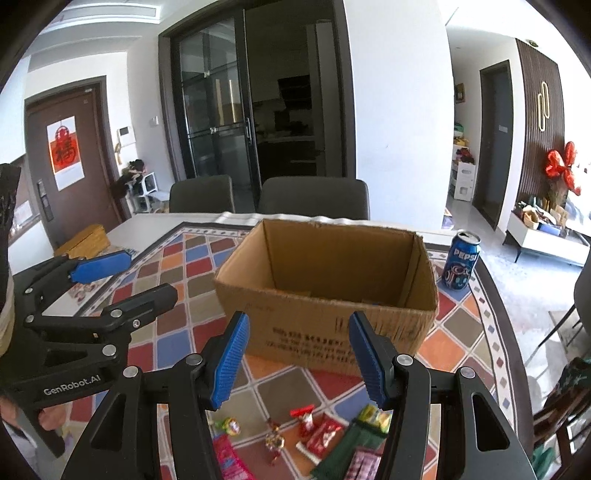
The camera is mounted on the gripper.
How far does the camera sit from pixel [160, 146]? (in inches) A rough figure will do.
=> 63 in
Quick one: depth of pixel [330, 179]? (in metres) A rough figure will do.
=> 0.70 m
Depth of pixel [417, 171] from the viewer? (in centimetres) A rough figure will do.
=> 116 cm
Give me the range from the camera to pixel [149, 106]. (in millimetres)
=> 1406 mm
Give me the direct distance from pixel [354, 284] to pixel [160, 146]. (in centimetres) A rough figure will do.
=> 210 cm
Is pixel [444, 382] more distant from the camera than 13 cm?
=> No
